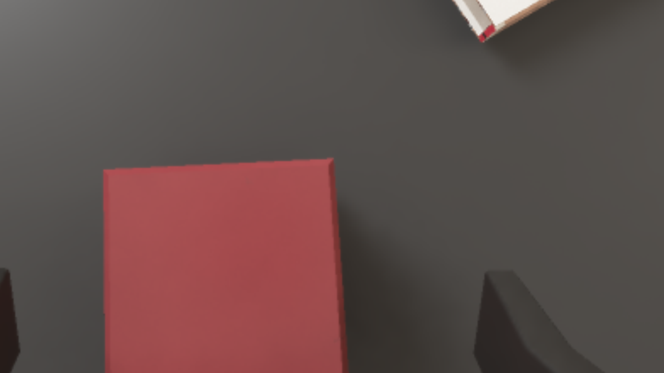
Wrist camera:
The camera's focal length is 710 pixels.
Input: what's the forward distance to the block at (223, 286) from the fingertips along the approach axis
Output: Roughly 0.8 cm.
